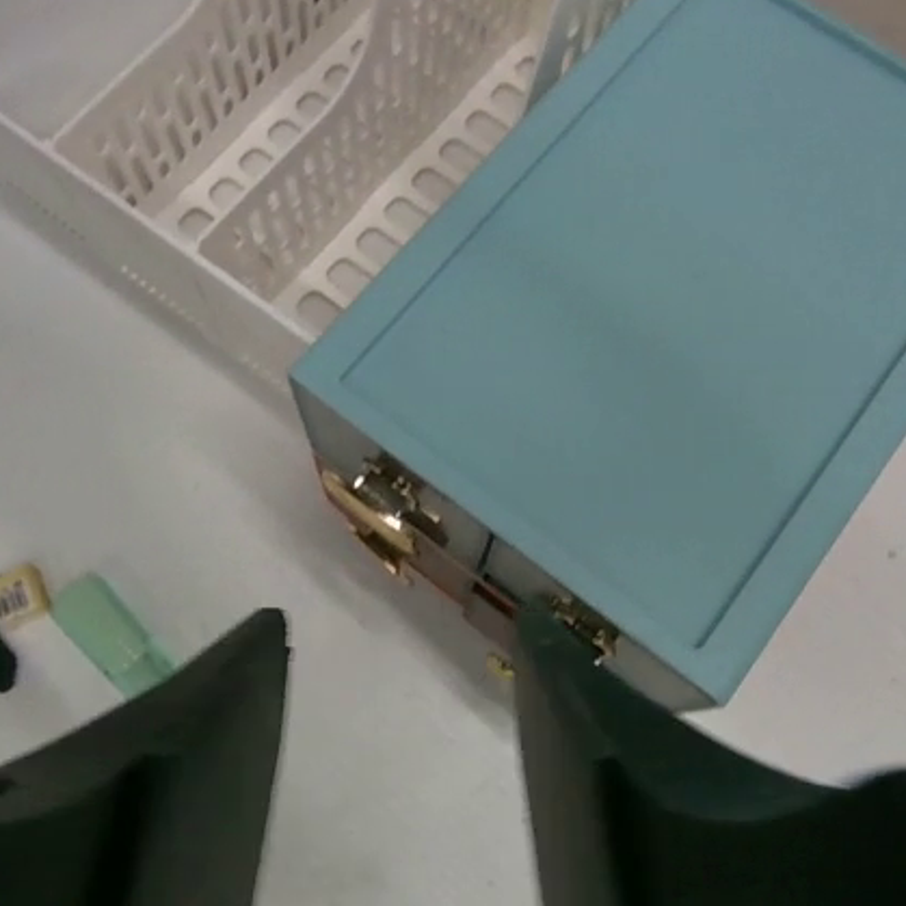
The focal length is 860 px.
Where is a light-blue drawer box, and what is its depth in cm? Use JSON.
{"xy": [621, 394], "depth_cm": 26.4}
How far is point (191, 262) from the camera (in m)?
0.344
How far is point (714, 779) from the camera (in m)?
0.075
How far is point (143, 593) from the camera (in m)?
0.391
